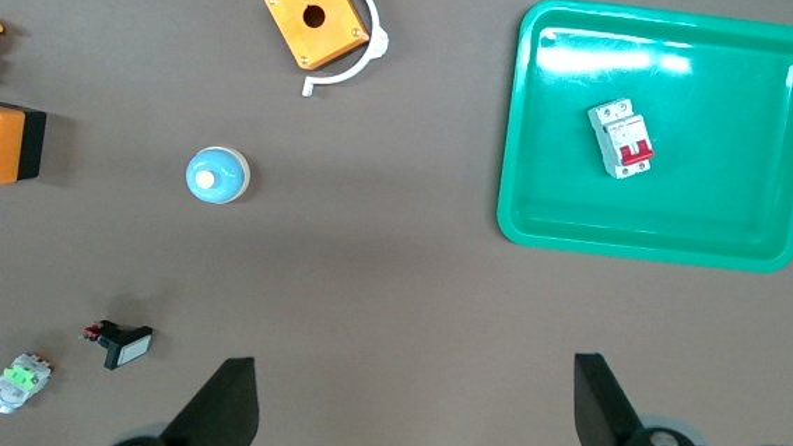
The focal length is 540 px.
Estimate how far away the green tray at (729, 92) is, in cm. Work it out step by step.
Physical span ≈ 26.2 cm
Edge pixels: (651, 259), (681, 13)
Span in pixels = √((681 − 651)² + (259 − 13)²) = 248 px
Distance = focal length × physical span / span in pixels = 540 × 26.2 / 248 = 57.0 cm
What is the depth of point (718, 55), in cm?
57.9
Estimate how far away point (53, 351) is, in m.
0.648
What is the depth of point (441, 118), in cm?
59.9
